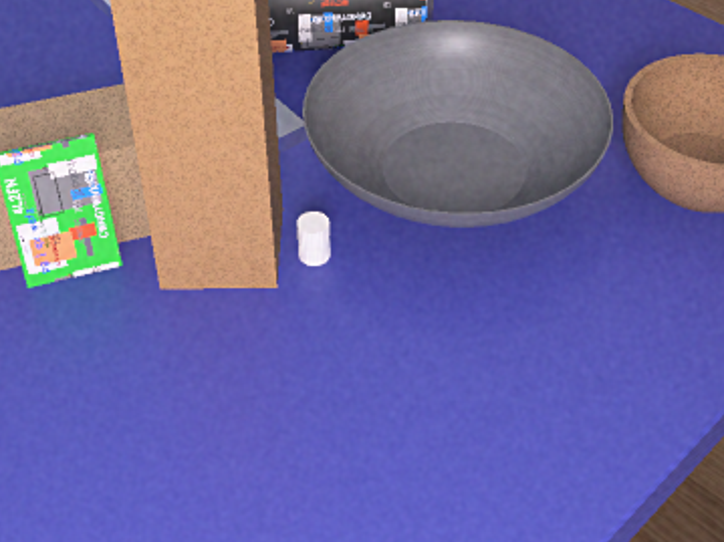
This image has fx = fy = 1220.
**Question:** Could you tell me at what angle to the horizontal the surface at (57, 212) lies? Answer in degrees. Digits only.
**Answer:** 77

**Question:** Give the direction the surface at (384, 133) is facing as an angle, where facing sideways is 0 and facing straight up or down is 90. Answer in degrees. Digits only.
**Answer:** 59

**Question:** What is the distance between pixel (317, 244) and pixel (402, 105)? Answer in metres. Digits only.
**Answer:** 0.131

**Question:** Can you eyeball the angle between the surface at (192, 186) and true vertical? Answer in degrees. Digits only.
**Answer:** 0

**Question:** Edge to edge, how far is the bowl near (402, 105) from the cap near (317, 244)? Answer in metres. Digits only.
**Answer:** 0.018

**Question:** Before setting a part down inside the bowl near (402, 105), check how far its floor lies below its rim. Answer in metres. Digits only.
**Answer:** 0.044

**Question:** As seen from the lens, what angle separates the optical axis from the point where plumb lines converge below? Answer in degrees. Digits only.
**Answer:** 44

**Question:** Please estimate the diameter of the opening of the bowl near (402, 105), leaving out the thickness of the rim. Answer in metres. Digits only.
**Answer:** 0.169

